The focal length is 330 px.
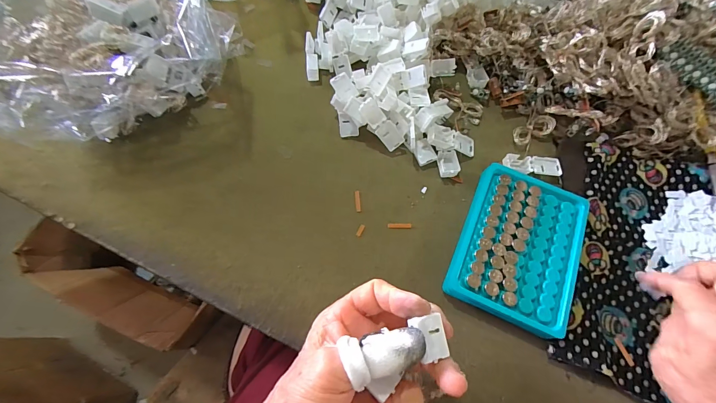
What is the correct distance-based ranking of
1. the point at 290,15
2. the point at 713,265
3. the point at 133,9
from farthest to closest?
1. the point at 290,15
2. the point at 133,9
3. the point at 713,265

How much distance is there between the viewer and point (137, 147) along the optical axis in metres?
0.33

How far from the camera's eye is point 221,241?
0.983ft

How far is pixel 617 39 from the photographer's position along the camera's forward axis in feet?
1.13

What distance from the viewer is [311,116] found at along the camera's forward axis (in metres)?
0.36

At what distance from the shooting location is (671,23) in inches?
13.05

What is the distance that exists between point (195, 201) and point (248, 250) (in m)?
0.07

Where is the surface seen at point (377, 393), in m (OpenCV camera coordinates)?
(0.012, 0.118, 0.200)

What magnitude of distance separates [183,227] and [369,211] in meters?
0.17

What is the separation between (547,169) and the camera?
33.5 centimetres

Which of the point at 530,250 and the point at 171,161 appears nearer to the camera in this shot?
the point at 530,250

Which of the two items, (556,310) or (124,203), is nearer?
(556,310)

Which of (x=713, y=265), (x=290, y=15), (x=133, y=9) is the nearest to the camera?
(x=713, y=265)

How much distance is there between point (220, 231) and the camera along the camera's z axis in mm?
302

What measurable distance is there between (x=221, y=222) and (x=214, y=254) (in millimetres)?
30

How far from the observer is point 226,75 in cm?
36.6

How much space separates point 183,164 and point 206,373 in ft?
1.81

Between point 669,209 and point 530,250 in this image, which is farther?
point 669,209

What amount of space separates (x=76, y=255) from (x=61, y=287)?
11.1cm

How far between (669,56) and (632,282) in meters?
0.23

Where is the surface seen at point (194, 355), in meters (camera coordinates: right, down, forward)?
(-0.348, 0.329, 0.696)

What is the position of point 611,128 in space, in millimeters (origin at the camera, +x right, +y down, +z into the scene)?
(279, -81, 359)

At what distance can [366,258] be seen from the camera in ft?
0.97
